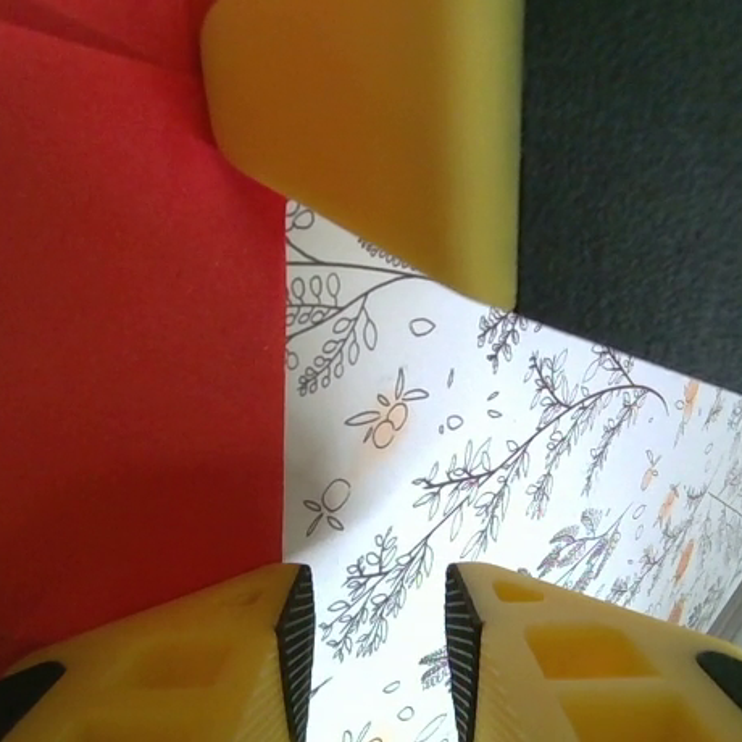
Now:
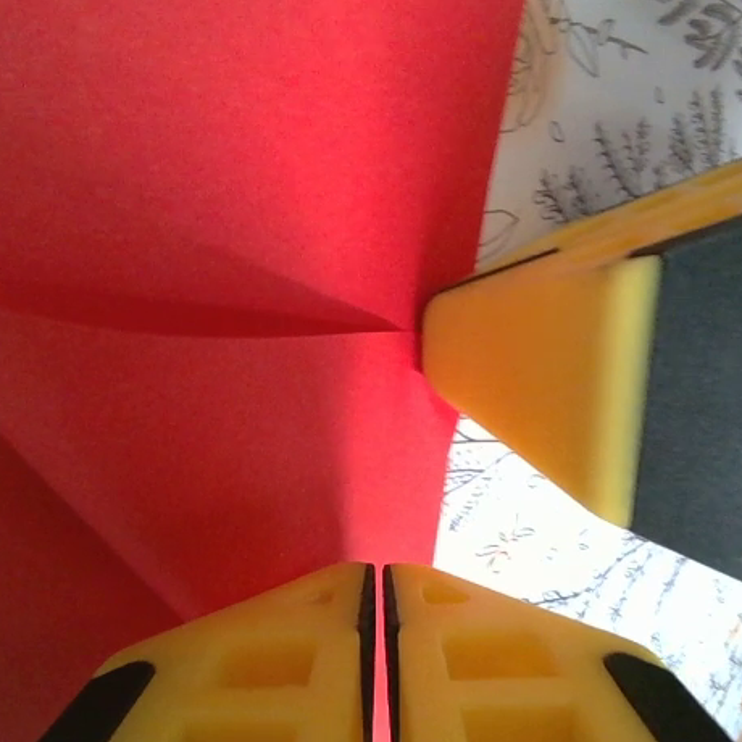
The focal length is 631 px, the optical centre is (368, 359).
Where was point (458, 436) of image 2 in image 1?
[295, 252]
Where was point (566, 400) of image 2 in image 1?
[397, 96]
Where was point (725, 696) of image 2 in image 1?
[659, 570]
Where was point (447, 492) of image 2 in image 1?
[290, 337]
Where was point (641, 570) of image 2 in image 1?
[565, 441]
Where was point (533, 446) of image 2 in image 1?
[362, 202]
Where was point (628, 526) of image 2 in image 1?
[513, 305]
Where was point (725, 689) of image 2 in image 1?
[659, 564]
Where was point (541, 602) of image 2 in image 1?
[446, 483]
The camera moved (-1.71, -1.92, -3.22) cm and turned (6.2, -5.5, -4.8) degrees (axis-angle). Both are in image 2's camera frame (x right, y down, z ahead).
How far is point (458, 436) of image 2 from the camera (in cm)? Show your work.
Match in image 1: (295, 252)
Lens distortion: small
With the camera's turn undone = (295, 252) rotated by (-6.2, 5.5, 4.8) degrees = (363, 319)
Parallax in y = 319 - 436 = -117 px
Pixels from centre = 319 - 359 = -40 px
Depth = (focal length * move down - pixels from centre * move ahead) / parallax = (631 * (-1.92) - (-40) * (-3.22)) / (-117) = (-1211.52 - 128.8) / (-117) = -1340.32 / (-117) = 11.5 cm
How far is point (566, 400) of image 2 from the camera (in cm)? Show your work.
Match in image 1: (397, 96)
Lens distortion: small
With the camera's turn undone = (397, 96) rotated by (-6.2, 5.5, 4.8) degrees = (474, 176)
Parallax in y = 176 - 400 = -224 px
Pixels from centre = 176 - 359 = -183 px
Depth = (focal length * move down - pixels from centre * move ahead) / parallax = (631 * (-1.92) - (-183) * (-3.22)) / (-224) = (-1211.52 - 589.26) / (-224) = -1800.78 / (-224) = 8.0 cm
